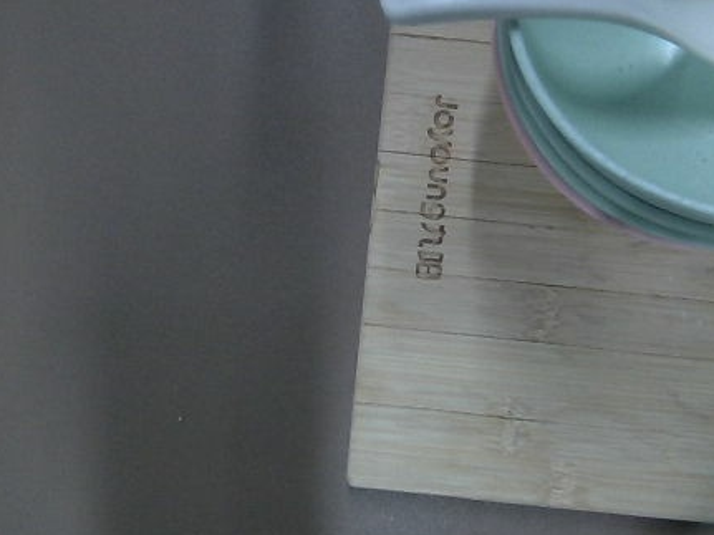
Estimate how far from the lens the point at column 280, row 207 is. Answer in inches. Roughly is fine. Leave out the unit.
12
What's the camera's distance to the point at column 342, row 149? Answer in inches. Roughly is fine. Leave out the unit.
12
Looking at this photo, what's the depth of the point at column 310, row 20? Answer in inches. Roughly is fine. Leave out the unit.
12
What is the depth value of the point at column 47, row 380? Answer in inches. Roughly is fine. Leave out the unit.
13
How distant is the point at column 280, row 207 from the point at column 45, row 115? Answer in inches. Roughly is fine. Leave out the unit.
4
